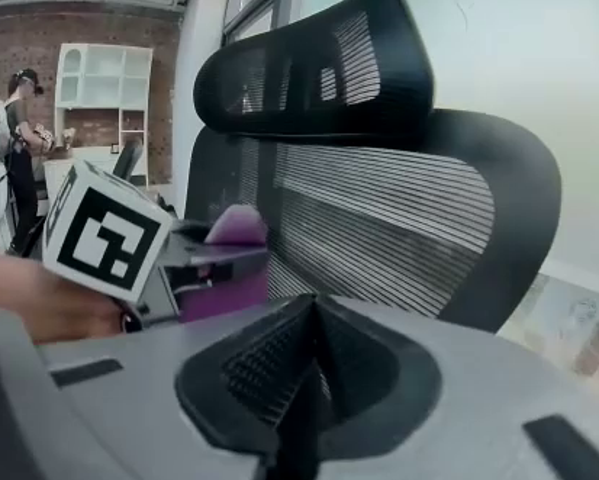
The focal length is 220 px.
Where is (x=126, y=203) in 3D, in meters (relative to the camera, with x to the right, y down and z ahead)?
(-0.109, -0.018, 0.119)

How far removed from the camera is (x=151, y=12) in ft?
4.582

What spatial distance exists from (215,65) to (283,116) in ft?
0.531

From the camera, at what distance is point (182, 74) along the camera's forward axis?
1519 millimetres

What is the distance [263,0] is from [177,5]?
1.866 meters

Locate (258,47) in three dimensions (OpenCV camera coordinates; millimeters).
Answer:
(-66, -278, 241)

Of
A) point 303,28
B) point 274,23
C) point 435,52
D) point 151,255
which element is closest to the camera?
point 151,255

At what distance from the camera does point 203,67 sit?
0.862ft

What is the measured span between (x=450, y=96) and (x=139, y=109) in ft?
8.957

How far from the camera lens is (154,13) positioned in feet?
4.666

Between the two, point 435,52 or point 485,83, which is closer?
point 485,83

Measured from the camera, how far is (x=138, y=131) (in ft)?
6.297

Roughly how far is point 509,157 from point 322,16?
0.811ft

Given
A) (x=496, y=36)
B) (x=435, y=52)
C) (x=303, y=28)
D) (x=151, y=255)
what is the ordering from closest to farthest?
(x=151, y=255) < (x=303, y=28) < (x=496, y=36) < (x=435, y=52)

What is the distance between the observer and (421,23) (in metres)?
0.384

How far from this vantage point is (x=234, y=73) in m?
0.263

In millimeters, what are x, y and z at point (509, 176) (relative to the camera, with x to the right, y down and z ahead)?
(143, -36, 107)

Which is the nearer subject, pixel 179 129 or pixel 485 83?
pixel 485 83

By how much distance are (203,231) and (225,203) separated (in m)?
0.135

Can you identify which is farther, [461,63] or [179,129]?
[179,129]

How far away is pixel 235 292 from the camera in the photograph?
22.7 cm

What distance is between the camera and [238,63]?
0.256 metres

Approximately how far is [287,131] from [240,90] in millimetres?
118
